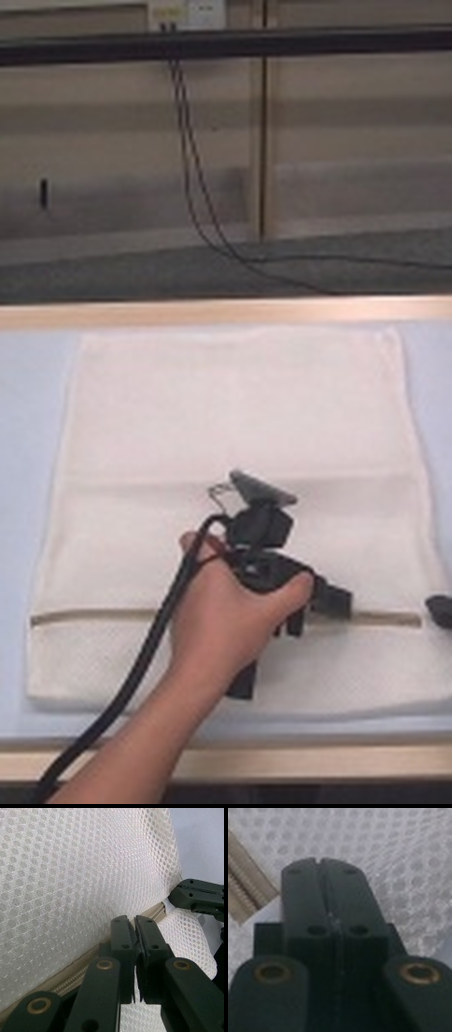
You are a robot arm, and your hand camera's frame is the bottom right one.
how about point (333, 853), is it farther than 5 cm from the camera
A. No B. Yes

B

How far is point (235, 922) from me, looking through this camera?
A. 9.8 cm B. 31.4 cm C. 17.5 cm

A

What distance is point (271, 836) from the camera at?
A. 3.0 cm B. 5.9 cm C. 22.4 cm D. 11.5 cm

D

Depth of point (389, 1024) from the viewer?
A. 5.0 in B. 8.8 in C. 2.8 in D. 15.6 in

C

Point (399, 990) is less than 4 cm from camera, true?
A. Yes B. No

B

